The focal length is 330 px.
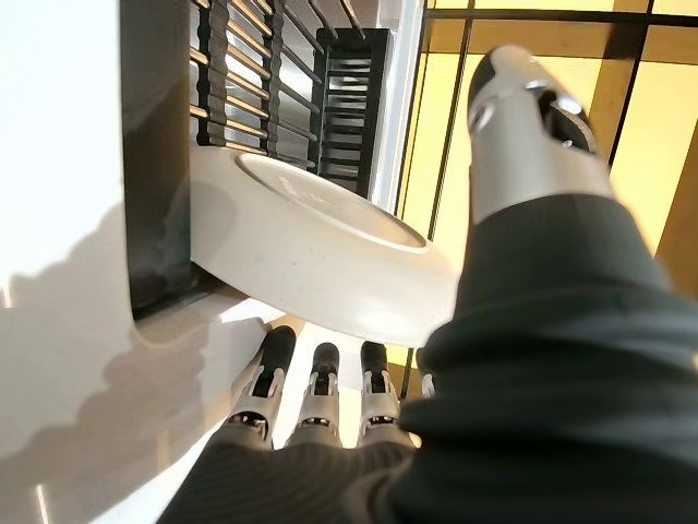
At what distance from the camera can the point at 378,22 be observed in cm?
37.2

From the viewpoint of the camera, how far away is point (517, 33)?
453mm

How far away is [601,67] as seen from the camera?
0.441 meters

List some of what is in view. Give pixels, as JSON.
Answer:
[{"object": "plate", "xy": [328, 263]}]

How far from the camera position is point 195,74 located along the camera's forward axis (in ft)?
0.694

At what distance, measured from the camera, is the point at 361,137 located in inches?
15.97
